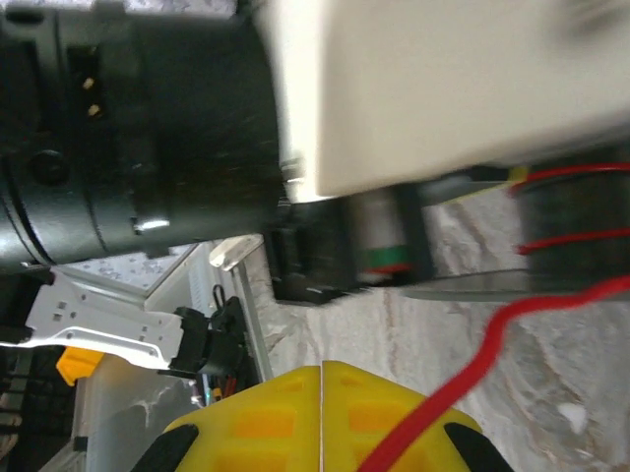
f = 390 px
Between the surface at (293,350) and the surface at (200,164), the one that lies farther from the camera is the surface at (293,350).
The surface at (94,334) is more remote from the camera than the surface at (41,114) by 34cm.
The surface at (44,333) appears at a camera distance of 36cm.
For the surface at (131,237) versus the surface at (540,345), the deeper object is the surface at (540,345).
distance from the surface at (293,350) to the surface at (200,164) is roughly 48cm
